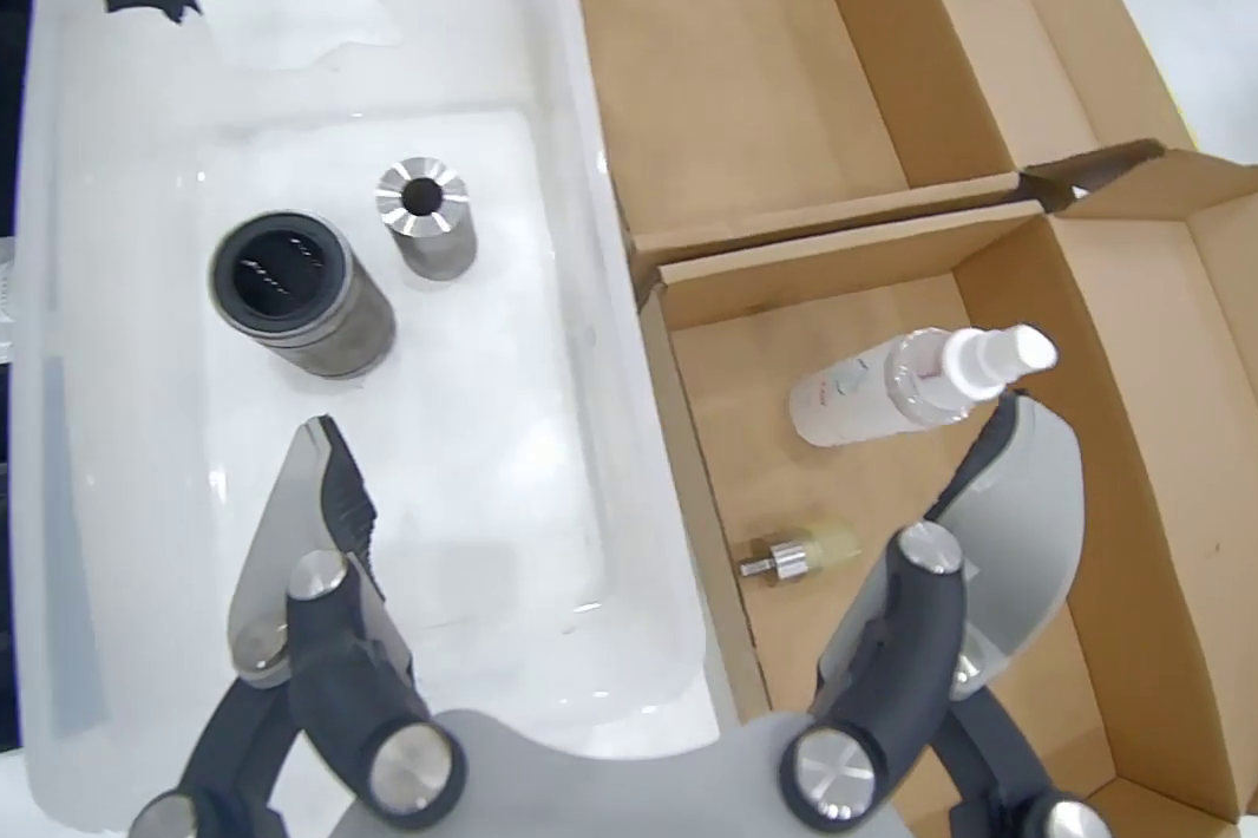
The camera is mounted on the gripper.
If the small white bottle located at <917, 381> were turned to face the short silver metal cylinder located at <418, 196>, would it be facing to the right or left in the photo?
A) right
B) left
B)
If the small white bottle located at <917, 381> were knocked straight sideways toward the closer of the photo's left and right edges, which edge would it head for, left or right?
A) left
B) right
B)
